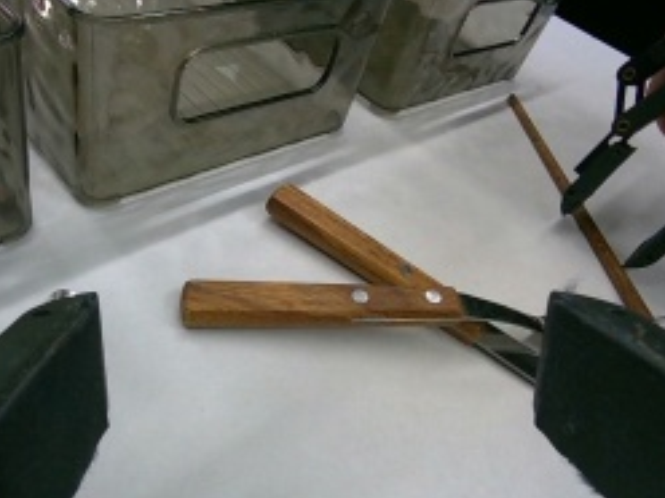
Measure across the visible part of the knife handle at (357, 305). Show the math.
Actual size ~ 9.8 cm
Edge pixels: (183, 305), (459, 305)
Apparent size = 459 - 183 = 276 px
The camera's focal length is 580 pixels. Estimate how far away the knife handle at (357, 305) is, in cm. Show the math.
Depth = focal length * actual size / apparent size = 580 * 9.8 / 276 = 20.6 cm
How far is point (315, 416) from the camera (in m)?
0.189
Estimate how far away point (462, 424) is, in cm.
20.0
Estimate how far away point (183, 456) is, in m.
0.169
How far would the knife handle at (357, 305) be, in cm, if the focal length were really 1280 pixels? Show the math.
Depth = focal length * actual size / apparent size = 1280 * 9.8 / 276 = 45.4 cm
